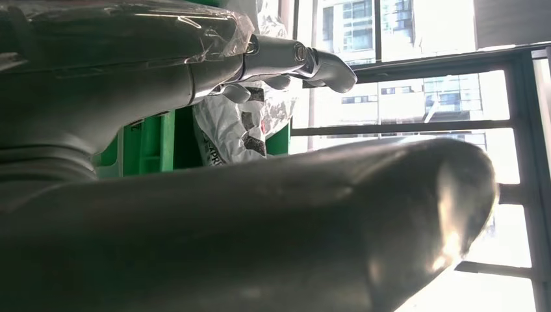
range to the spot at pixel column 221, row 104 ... 28 centimeters.
